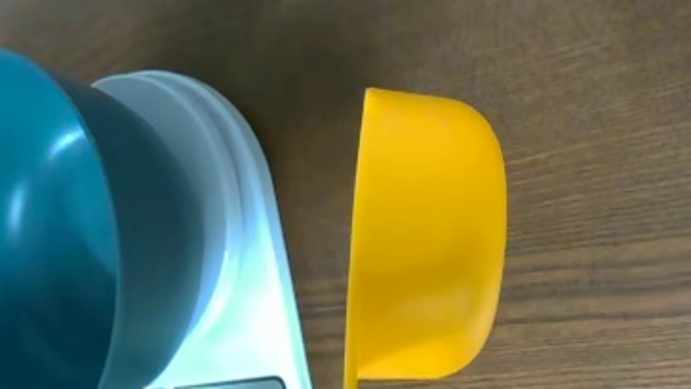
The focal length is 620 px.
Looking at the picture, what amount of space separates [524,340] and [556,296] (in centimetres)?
2.3

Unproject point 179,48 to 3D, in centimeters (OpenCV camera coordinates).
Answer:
(-9.0, -7.9, 34.4)

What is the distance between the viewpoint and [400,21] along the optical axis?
0.921 feet

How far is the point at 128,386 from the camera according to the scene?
23.6 centimetres

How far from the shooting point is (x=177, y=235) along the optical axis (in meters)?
0.25

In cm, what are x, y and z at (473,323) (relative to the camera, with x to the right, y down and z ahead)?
(2.4, 2.4, 11.2)

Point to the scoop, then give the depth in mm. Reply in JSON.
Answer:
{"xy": [415, 246], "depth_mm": 109}

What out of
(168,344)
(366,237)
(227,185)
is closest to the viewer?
(366,237)

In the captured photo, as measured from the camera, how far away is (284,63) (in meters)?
0.31

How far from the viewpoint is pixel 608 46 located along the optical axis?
0.779 feet

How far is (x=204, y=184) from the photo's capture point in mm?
277

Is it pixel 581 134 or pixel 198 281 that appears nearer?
pixel 581 134

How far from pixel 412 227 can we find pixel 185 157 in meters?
0.19

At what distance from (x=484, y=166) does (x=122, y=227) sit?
5.72 inches

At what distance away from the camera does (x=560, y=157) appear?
0.24m

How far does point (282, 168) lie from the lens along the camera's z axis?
0.31 metres

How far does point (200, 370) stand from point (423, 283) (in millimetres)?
222

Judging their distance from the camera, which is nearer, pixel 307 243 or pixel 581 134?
pixel 581 134
